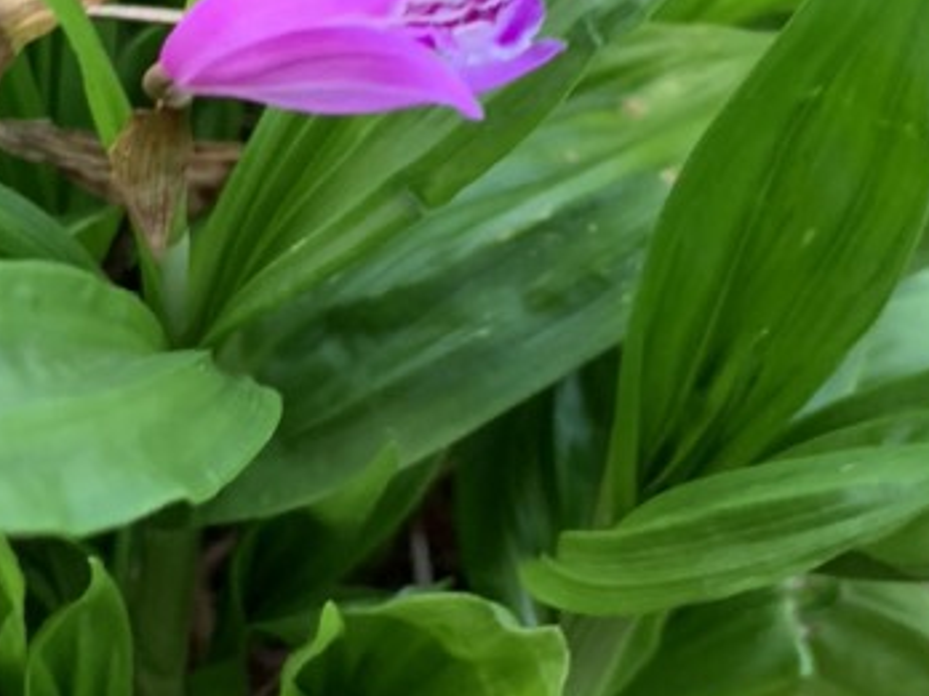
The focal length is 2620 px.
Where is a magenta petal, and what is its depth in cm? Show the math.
Position in the image: (316, 68)
Opposite edges: (161, 57), (476, 89)
Apparent size = √((476 - 161)² + (89 - 57)²) = 317 px
Real size ≈ 3.1 cm
Depth = focal length × real size / apparent size = 2620 × 3.1 / 317 = 25.6 cm
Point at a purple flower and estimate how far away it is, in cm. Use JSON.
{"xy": [372, 1], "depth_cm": 25.4}
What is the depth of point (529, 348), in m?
0.314
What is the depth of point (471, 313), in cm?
31.4
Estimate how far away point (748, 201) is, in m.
0.292
